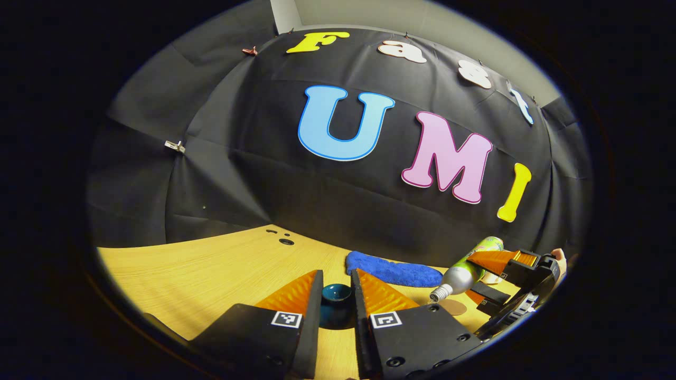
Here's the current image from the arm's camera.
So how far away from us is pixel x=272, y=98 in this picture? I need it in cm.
about 57.8cm
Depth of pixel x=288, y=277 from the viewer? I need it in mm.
about 322mm
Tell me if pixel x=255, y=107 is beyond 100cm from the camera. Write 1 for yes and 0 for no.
0
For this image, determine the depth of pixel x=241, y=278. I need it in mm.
about 250mm
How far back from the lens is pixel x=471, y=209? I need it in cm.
about 50.4cm
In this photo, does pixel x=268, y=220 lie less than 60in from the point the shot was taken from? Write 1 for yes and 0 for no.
1
